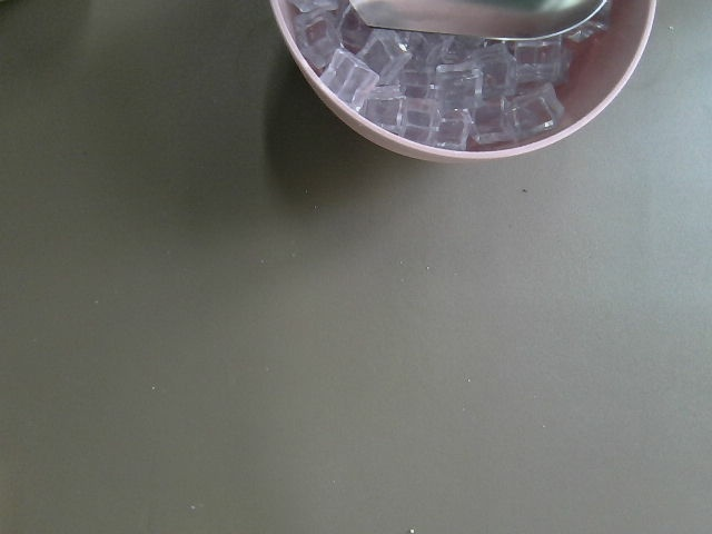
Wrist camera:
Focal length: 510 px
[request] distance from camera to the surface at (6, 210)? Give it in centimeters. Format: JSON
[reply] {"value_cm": 31.3}
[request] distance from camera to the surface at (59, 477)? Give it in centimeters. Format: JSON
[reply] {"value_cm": 30.8}
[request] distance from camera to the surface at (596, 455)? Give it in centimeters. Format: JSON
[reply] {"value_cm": 34.1}
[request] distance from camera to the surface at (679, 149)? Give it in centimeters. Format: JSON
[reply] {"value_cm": 35.9}
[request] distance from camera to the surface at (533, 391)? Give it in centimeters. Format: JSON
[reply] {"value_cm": 33.9}
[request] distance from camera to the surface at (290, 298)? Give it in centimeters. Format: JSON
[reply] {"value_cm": 32.7}
